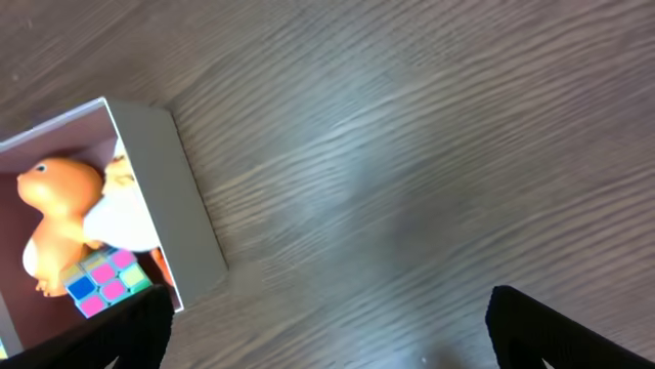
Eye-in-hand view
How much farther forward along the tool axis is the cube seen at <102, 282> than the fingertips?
Still 6.9in.
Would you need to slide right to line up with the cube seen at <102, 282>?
No
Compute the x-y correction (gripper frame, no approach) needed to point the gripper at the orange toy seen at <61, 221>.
Shift 10.3in left and 3.9in down.
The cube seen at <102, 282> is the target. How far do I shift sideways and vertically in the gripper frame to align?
Go 8.5in left and 5.8in down.
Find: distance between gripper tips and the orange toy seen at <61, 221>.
roughly 13.8in
